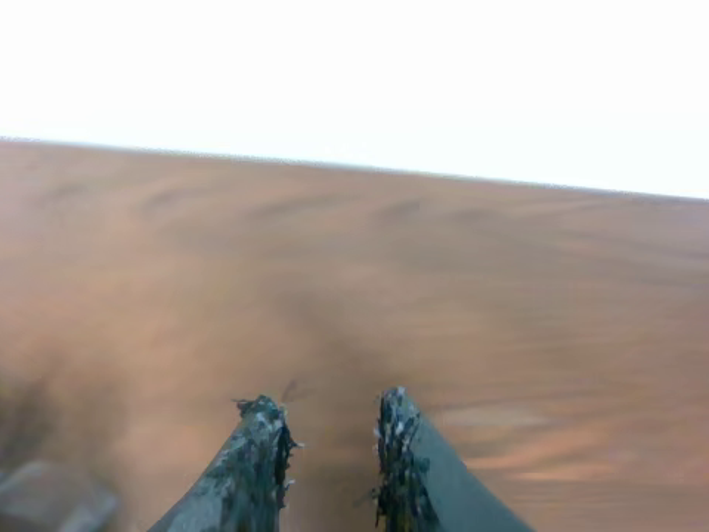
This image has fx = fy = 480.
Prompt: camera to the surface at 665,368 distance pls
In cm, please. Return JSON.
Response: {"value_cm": 40.2}

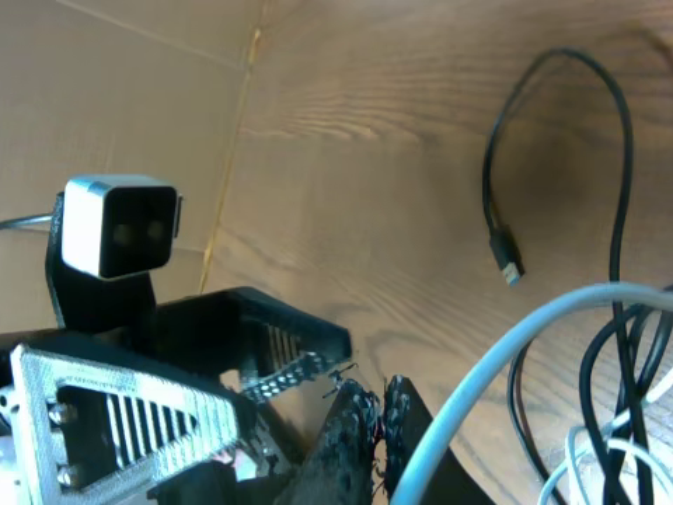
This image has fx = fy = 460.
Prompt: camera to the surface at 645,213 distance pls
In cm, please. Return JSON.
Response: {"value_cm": 26.4}

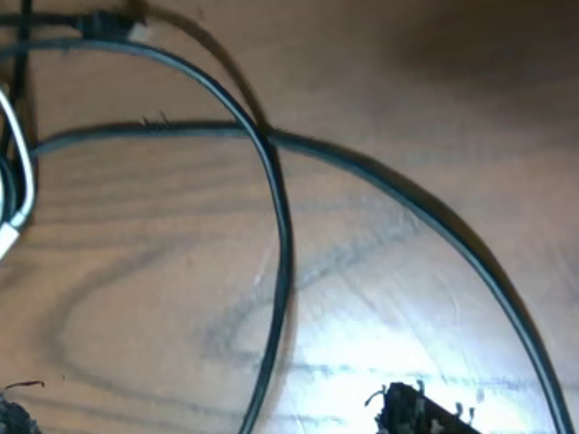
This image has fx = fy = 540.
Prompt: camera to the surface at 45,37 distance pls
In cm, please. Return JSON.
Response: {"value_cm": 23.6}

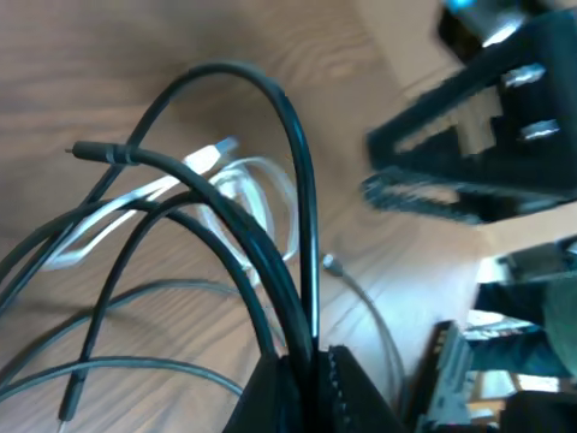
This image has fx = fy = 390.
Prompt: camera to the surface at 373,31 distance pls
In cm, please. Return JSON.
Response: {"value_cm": 76.7}

